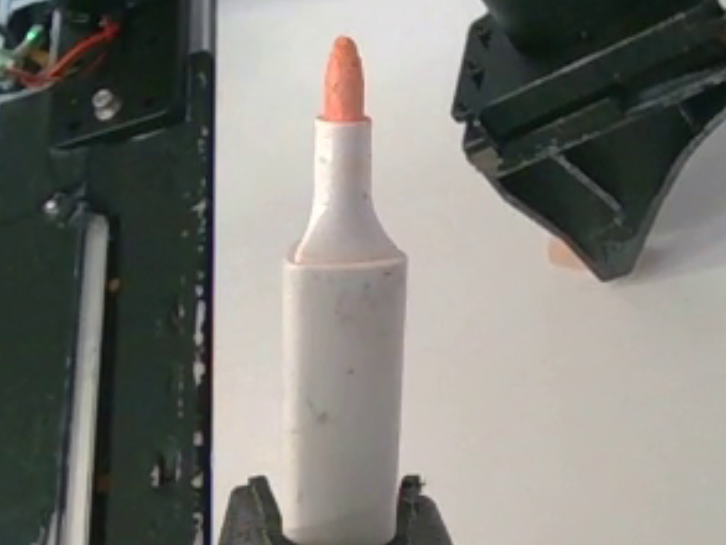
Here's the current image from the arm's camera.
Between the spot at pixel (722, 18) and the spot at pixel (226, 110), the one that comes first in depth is the spot at pixel (722, 18).
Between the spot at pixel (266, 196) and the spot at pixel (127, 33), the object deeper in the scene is the spot at pixel (127, 33).
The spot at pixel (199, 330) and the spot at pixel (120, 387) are four centimetres apart.
